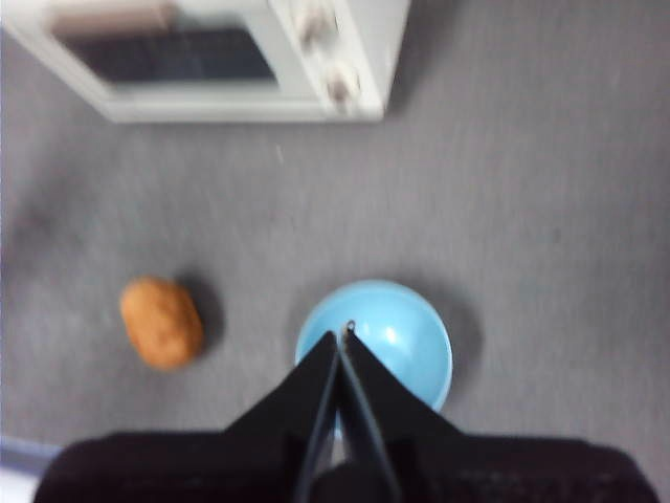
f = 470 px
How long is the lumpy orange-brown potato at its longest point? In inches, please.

3.6 inches

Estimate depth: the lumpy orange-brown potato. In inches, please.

16.6 inches

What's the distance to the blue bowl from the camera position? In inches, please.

15.4 inches

